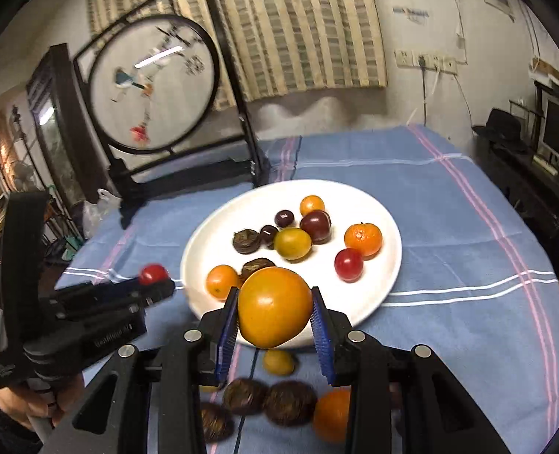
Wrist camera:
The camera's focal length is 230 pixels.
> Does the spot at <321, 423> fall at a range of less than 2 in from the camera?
No.
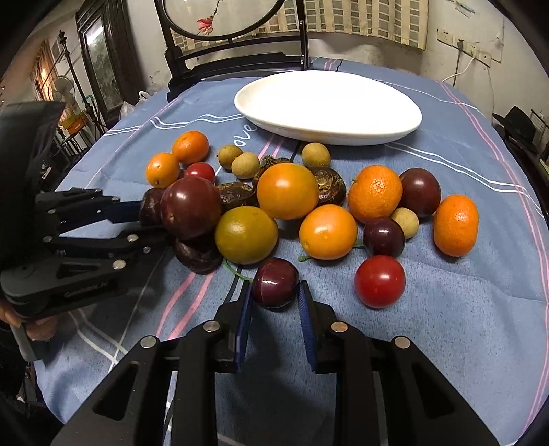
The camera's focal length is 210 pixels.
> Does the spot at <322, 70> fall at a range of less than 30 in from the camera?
Yes.
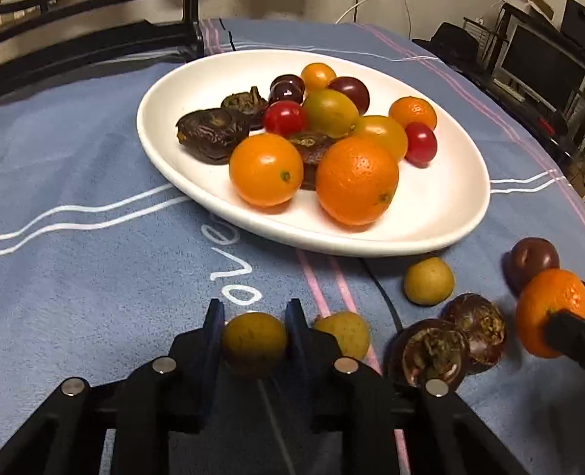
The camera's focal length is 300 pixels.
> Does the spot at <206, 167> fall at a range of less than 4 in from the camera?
No.
